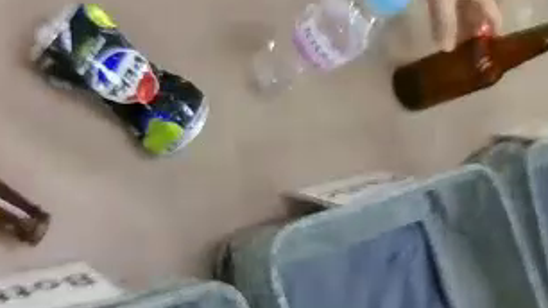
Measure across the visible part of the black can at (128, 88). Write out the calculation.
Real size ≈ 13.3 cm
Endpoints: (49, 23), (191, 141)
Size in pixels = √((191 - 49)² + (141 - 23)²) = 185 px
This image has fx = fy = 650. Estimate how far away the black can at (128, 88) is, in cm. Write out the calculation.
Depth = focal length · real size / size in pixels = 650 · 13.3 / 185 = 46.7 cm
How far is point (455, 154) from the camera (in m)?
0.733
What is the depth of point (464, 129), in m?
0.755
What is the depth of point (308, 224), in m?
0.480
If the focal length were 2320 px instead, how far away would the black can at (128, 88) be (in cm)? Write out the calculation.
Depth = focal length · real size / size in pixels = 2320 · 13.3 / 185 = 166.8 cm
